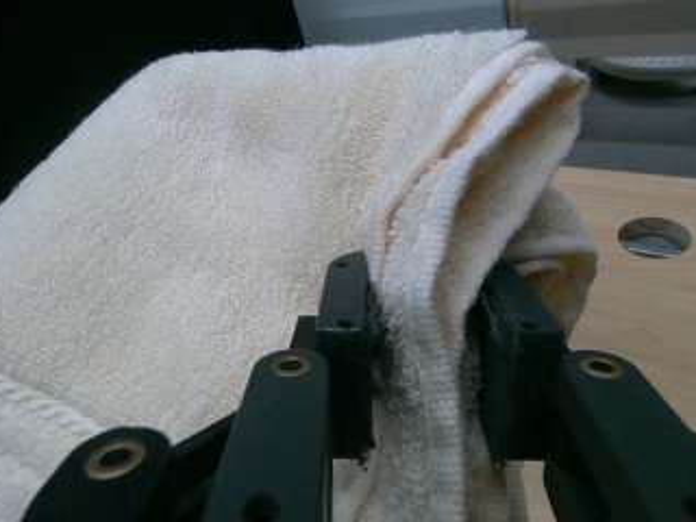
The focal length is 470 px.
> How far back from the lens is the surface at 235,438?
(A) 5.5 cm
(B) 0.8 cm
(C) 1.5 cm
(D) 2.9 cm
(A) 5.5 cm
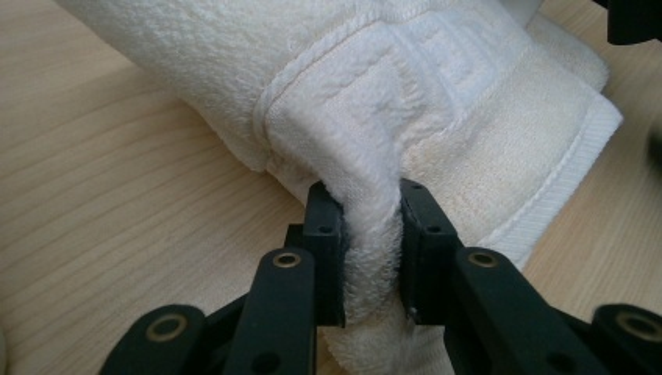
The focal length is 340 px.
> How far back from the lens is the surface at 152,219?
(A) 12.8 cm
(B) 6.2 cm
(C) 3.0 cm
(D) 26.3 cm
(A) 12.8 cm
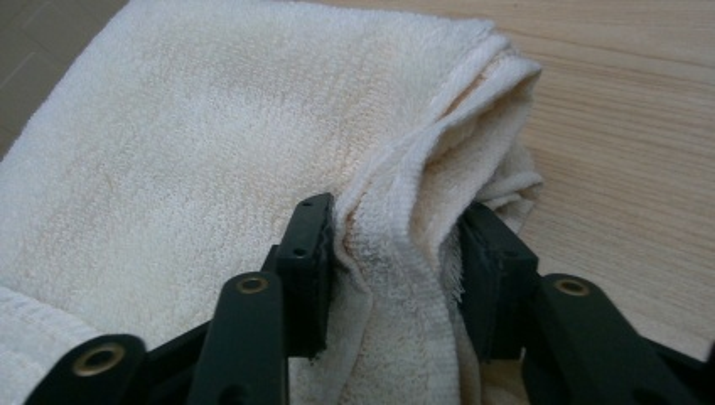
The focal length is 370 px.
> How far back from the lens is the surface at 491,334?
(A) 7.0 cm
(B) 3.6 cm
(A) 7.0 cm
